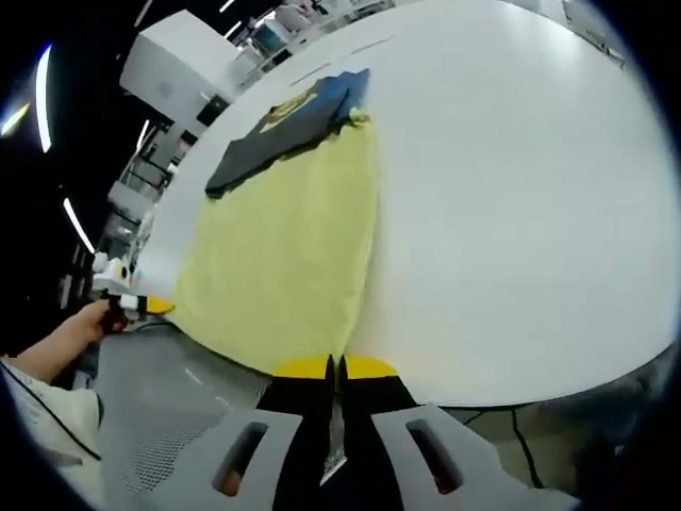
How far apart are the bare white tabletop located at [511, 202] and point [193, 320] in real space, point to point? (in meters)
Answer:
0.361 m
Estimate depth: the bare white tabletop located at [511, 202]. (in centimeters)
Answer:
10.1 cm
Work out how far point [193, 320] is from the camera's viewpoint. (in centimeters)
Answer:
25.8 cm
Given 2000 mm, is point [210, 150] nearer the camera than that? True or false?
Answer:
True
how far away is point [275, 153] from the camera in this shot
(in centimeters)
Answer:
27.2 cm
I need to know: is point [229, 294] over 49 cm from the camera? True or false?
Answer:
False
